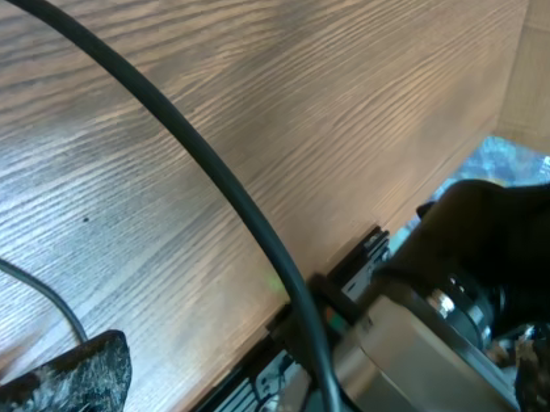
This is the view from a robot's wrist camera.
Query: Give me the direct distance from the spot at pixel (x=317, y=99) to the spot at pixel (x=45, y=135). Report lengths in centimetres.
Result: 20.4cm
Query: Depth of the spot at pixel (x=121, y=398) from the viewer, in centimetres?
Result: 9.8cm
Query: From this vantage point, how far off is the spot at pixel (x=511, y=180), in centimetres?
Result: 83.3cm
